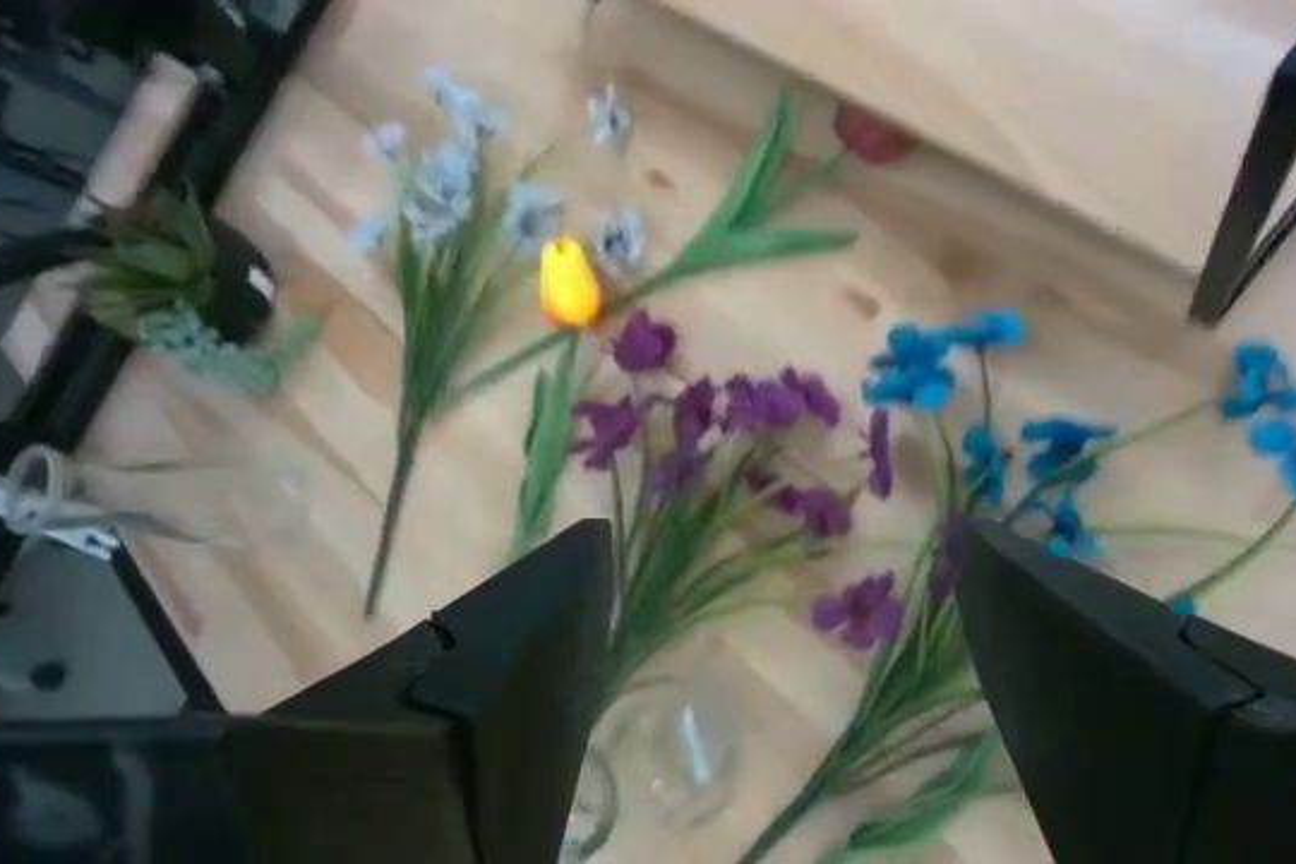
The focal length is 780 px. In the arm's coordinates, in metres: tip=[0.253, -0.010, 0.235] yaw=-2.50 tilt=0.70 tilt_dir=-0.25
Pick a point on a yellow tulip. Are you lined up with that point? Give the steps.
Yellow tulip: at (567, 286)
Spot straight below the gripper: (1029, 554)
Gap right in the picture ≈ -0.214 m
Gap up in the picture ≈ 0.136 m
Picture right, in the arm's axes = (cos(yaw), sin(yaw)) = (cos(-2.50), sin(-2.50)) = (-0.801, -0.598)
Picture up, in the arm's axes = (-sin(yaw), cos(yaw)) = (0.598, -0.801)
Move = gap right · picture right + gap up · picture up = -0.214 · (-0.801, -0.598) + 0.136 · (0.598, -0.801) = (0.253, 0.019) m
Goal = tip + move = (0.253, -0.010) + (0.253, 0.019) = (0.506, 0.009) m
Length of the move = √(0.253² + 0.019²) = 0.254 m
Lined up (within 0.02 m)? 0.254 ≥ 0.02, so no
